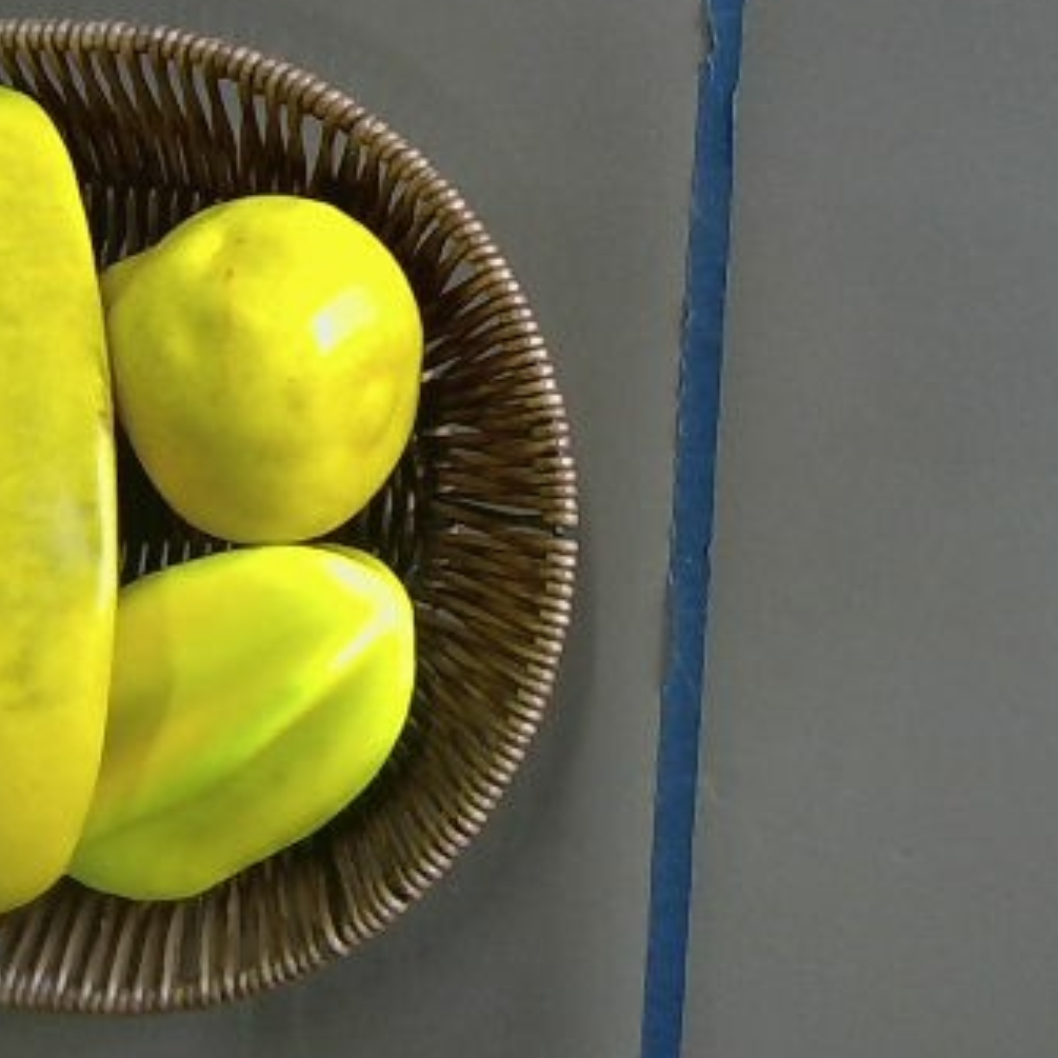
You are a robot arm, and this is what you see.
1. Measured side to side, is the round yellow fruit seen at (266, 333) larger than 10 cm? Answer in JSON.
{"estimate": false}
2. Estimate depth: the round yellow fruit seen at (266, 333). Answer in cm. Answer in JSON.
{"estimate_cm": 29.7}
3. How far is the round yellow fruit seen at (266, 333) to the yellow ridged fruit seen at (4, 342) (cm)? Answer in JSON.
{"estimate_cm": 5.2}
